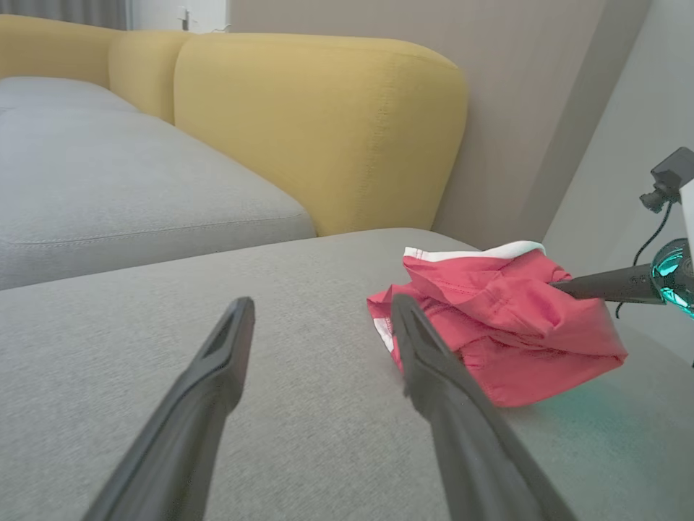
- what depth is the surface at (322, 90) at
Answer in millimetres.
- Approx. 763 mm
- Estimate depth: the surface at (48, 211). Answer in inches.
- Approx. 19.0 in
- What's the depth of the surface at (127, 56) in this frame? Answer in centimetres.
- Approx. 179.4 cm
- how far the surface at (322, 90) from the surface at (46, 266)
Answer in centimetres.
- Approx. 60.5 cm
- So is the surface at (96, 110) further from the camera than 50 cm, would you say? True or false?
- True
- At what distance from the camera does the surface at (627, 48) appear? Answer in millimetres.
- Approx. 785 mm
